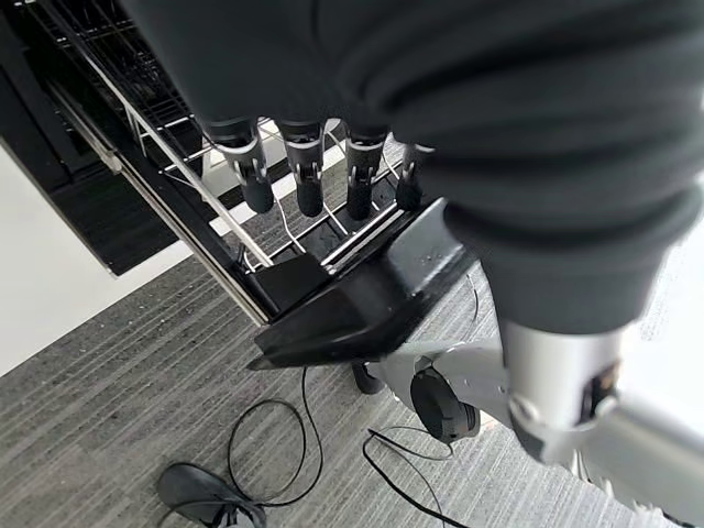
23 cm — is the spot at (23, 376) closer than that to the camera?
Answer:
no
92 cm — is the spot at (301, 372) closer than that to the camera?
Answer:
yes
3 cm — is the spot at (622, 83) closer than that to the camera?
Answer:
no
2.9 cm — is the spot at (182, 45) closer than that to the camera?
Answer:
no
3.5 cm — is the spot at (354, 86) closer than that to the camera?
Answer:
no
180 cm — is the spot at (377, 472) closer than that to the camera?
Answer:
yes
